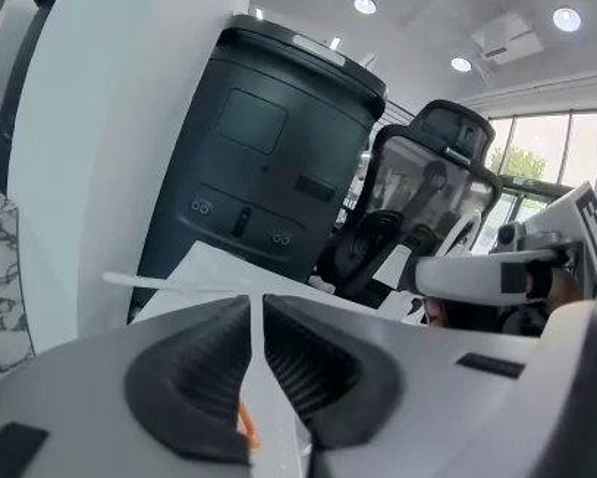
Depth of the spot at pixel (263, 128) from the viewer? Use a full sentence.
In camera coordinates, the spot at pixel (263, 128) has a depth of 47.2 cm.
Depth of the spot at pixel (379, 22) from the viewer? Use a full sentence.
In camera coordinates, the spot at pixel (379, 22) has a depth of 385.9 cm.
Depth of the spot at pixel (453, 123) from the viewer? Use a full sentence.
In camera coordinates, the spot at pixel (453, 123) has a depth of 61.6 cm.
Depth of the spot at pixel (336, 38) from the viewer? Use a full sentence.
In camera coordinates, the spot at pixel (336, 38) has a depth of 420.3 cm.
